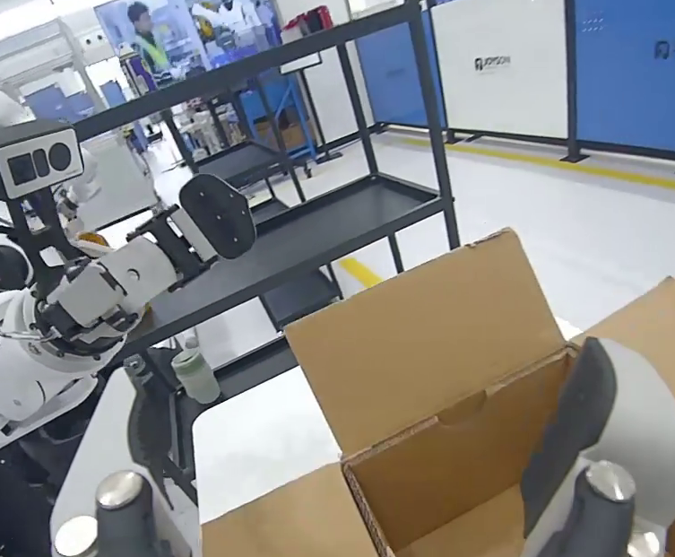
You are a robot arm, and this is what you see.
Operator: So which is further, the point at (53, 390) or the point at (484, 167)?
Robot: the point at (484, 167)
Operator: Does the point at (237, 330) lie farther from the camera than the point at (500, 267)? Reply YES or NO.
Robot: YES
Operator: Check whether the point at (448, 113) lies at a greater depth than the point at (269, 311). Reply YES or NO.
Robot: YES
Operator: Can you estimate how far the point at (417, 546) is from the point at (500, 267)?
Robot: 1.0 ft
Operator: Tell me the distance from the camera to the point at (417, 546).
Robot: 1.4 ft
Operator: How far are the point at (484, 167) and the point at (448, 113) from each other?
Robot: 3.3 ft
